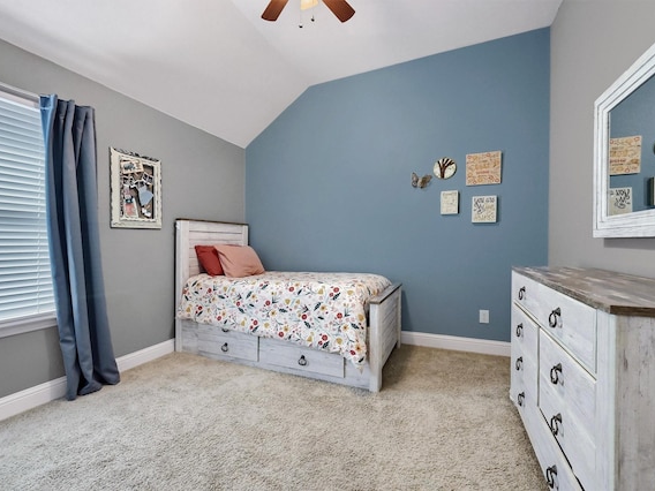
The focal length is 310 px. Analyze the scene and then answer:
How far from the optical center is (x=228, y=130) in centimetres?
342

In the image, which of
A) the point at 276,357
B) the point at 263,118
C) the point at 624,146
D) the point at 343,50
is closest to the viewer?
the point at 624,146

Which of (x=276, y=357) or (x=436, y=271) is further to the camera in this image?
(x=436, y=271)

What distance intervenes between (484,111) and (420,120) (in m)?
0.55

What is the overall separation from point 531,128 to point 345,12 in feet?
6.06

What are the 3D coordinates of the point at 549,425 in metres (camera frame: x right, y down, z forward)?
(0.84, 0.68, 1.22)

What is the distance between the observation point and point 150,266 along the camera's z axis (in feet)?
8.78

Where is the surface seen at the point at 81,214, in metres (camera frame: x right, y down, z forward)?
(-1.67, -0.21, 2.08)

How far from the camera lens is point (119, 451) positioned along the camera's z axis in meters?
1.50

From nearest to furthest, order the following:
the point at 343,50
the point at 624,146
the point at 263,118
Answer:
the point at 624,146
the point at 343,50
the point at 263,118

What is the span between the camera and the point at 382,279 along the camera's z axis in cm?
283

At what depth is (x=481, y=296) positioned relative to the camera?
2884 millimetres

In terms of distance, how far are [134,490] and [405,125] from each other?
326 cm

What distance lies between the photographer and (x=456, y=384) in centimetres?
225

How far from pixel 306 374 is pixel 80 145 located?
7.30 ft

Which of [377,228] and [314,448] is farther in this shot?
[377,228]

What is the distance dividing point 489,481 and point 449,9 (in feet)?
9.99

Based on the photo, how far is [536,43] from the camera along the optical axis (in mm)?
2705

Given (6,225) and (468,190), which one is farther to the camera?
(468,190)

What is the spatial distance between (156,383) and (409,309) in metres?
2.26

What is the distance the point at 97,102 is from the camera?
2250 millimetres

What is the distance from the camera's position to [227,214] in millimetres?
3533

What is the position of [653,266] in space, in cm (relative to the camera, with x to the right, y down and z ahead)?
(134, 9, 134)
